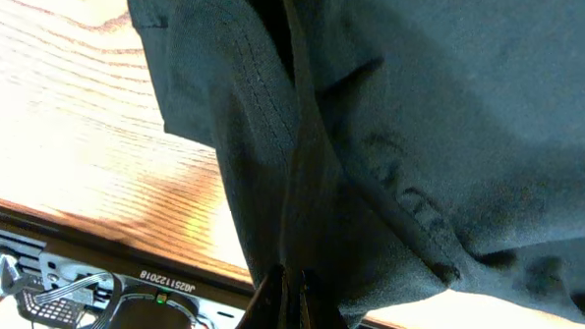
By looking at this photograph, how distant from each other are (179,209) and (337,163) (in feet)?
0.426

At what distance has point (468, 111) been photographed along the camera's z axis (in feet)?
0.559

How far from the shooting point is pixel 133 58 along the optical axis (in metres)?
0.171

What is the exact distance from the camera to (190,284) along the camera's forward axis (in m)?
0.269

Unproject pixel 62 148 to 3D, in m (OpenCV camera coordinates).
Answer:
(-0.156, -0.011, 0.216)

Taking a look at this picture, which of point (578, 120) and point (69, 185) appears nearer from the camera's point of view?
point (578, 120)

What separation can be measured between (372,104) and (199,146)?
10.9cm

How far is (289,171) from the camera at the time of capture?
0.548 ft

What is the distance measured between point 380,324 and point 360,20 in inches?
11.39

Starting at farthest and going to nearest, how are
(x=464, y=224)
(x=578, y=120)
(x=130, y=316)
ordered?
(x=130, y=316) > (x=464, y=224) > (x=578, y=120)

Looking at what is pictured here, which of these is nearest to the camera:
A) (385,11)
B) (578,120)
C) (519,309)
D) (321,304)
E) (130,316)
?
(321,304)

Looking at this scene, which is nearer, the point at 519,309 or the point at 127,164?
the point at 127,164

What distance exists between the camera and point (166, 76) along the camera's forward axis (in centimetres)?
17.1

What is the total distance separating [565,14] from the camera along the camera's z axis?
135 millimetres

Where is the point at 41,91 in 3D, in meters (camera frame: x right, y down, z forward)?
(-0.149, -0.043, 0.190)

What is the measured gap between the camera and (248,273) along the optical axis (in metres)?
0.286

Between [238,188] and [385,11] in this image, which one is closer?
[385,11]

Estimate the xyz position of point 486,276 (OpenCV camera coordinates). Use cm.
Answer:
(13.9, 8.0, 22.5)

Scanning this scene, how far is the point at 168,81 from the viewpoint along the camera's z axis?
172 millimetres

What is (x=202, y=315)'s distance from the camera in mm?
286

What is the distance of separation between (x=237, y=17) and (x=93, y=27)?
0.078 metres

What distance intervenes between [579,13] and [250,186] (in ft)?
0.553

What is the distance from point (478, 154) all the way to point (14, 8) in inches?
10.22
